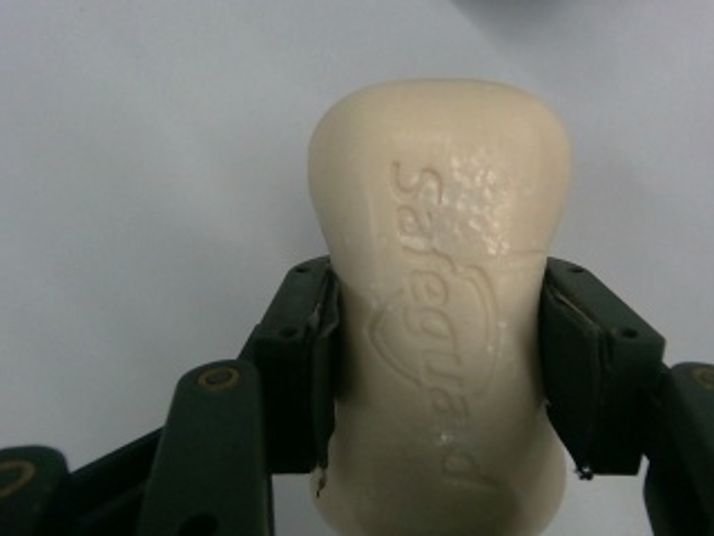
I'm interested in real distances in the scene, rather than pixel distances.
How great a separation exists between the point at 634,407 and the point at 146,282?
15.4 cm

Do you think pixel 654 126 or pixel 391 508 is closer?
pixel 391 508

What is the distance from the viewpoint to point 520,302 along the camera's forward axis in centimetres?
8.1

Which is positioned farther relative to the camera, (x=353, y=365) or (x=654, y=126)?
(x=654, y=126)

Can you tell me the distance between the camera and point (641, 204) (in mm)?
163

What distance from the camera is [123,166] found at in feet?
0.573

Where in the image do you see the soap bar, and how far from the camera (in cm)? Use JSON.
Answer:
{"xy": [440, 278], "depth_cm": 7.8}

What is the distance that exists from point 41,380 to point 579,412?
0.174 meters

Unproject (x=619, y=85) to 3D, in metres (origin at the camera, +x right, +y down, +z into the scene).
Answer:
(0.094, -0.065, 0.165)

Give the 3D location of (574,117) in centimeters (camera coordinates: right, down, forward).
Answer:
(7.7, -5.3, 16.6)

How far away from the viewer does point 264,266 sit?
0.170 meters

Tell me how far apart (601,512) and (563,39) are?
166mm

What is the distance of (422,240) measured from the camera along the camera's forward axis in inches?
3.08

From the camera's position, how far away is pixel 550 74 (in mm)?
167

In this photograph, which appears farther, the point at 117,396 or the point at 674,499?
the point at 117,396

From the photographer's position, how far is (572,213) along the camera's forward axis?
16.4 cm

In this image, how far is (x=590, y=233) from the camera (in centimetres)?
16.3

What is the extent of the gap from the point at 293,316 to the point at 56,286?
13.3cm
